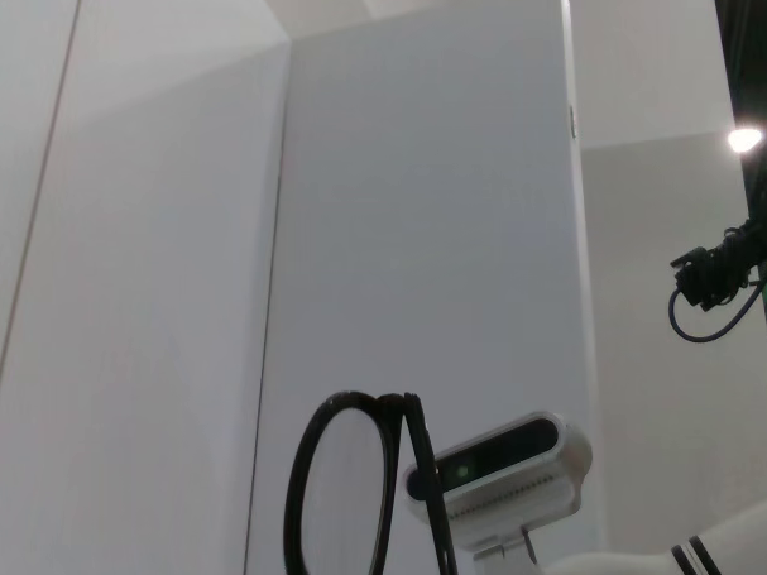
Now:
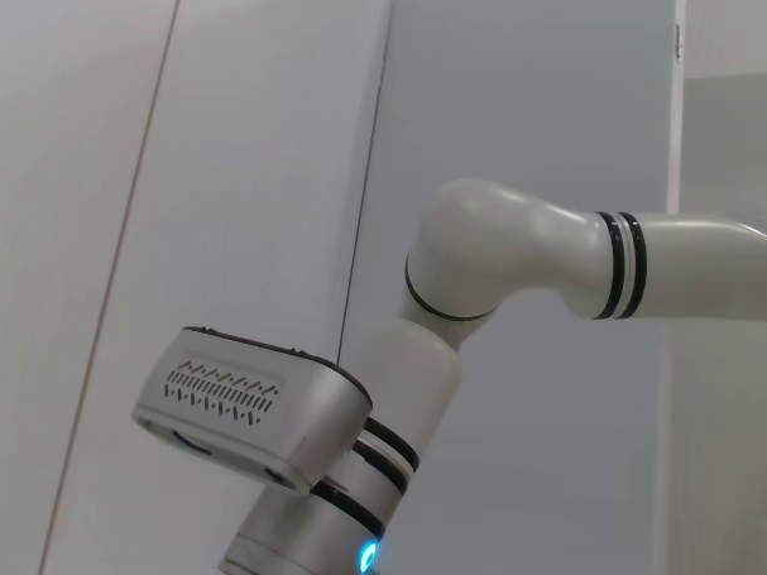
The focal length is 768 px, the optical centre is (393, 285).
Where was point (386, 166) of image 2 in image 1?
[291, 257]
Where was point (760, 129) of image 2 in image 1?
[641, 196]
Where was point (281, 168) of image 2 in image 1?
[180, 270]
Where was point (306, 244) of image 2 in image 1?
[212, 348]
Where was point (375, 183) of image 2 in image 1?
[282, 276]
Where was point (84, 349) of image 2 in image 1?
out of view
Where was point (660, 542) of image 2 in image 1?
out of view
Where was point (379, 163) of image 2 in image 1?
[284, 255]
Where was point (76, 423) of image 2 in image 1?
out of view
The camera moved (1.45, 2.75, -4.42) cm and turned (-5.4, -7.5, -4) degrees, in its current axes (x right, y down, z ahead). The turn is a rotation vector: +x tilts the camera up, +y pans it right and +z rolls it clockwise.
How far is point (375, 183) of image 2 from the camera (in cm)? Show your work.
In image 1: (282, 276)
Lens distortion: small
Without the rotation = (282, 276) rotated by (5.4, 7.5, 4) degrees = (386, 200)
Disparity in y = 200 − 183 = 17 px
Pixels from centre = 200 − 285 = -85 px
Depth = (focal length × move down − pixels from centre × move ahead) / disparity = (768 × 2.75 − (-85) × (-4.42)) / 17 = (2112 − 375.7) / 17 = 1736.3 / 17 = 102.1 cm
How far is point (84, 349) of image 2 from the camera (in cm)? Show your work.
In image 1: out of view, so can't triangulate
Depth by eye ≈ 61.0 cm
